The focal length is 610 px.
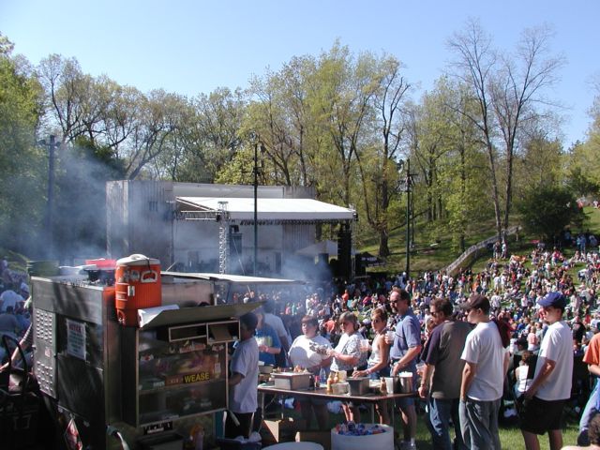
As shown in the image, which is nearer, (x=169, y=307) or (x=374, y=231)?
(x=169, y=307)

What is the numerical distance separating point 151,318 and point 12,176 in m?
22.6

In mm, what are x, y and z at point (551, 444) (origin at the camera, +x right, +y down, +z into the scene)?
(2018, 1762, 4895)

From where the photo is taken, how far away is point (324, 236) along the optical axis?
43250 millimetres

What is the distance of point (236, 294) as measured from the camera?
11.6 m

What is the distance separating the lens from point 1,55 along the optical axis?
2806cm

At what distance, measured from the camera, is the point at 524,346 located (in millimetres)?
9602

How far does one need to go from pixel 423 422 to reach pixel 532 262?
982 inches

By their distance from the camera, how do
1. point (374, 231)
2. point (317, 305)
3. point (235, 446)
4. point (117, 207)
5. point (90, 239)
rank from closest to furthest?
point (235, 446) < point (317, 305) < point (117, 207) < point (90, 239) < point (374, 231)

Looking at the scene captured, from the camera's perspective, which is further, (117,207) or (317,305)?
(117,207)

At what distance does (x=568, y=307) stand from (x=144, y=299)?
18402 millimetres

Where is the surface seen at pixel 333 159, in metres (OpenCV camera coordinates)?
(2.10, -4.11, 38.53)

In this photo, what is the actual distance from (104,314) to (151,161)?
46271mm

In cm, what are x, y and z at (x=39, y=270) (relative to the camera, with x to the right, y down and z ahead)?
(-224, 39, 525)

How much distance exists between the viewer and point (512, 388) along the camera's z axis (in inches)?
279

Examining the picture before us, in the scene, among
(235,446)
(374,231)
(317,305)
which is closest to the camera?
(235,446)

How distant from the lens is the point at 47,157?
86.0 feet

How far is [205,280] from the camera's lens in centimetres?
448

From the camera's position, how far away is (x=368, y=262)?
3105 cm

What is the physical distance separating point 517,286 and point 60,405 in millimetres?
21532

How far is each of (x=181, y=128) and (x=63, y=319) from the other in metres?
45.3

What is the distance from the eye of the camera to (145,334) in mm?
3887

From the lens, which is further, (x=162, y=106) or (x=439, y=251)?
(x=162, y=106)
